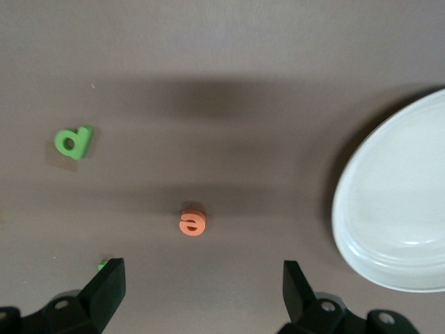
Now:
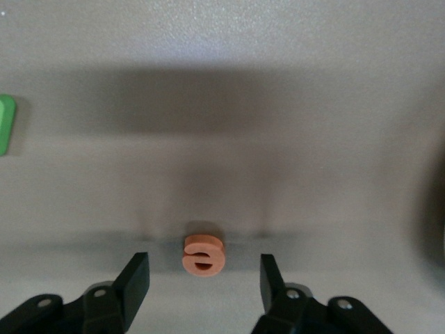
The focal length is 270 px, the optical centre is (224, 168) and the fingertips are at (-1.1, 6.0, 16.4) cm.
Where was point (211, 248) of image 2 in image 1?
[197, 217]
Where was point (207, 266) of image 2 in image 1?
[194, 229]
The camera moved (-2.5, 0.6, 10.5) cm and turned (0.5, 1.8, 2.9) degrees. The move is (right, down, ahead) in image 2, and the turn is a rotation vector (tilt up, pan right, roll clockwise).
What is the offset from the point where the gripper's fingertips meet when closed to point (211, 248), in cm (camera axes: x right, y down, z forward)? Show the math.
Same point in image 1: (197, 217)
Lens distortion: small
With the camera's turn undone = (197, 217) rotated by (-0.5, -1.8, -2.9) degrees = (191, 221)
Disparity in y = 221 - 248 = -27 px
Pixels from centre = 221 - 168 = 53 px
Depth = (focal length * move down - pixels from centre * move ahead) / disparity = (270 * 0.6 - 53 * 10.5) / (-27) = (162 - 556.5) / (-27) = -394.5 / (-27) = 14.6 cm
Right of the camera = (x - centre x) * depth / focal length = (211 - 224) * 14.6 / 270 = -0.7 cm
Down from the camera = (y - centre y) * depth / focal length = (248 - 168) * 14.6 / 270 = 4.3 cm
Offset = (right, down, depth) - fingertips = (-0.7, 4.3, 14.6) - (-1.1, 6.0, 16.4) = (0.4, -1.7, -1.8) cm
If I closed now, would that point be between the fingertips? no
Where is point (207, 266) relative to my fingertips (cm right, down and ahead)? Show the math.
Same point in image 1: (194, 229)
Lens distortion: small
With the camera's turn undone = (194, 229) rotated by (-0.5, -1.8, -2.9) degrees = (189, 233)
Disparity in y = 233 - 266 = -33 px
Pixels from centre = 233 - 168 = 65 px
Depth = (focal length * move down - pixels from centre * move ahead) / disparity = (270 * 0.6 - 65 * 10.5) / (-33) = (162 - 682.5) / (-33) = -520.5 / (-33) = 15.8 cm
Right of the camera = (x - centre x) * depth / focal length = (207 - 224) * 15.8 / 270 = -1.0 cm
Down from the camera = (y - centre y) * depth / focal length = (266 - 168) * 15.8 / 270 = 5.7 cm
Offset = (right, down, depth) - fingertips = (-1.0, 5.7, 15.8) - (-1.1, 6.0, 16.4) = (0.1, -0.3, -0.6) cm
If I closed now, would that point be between the fingertips? yes
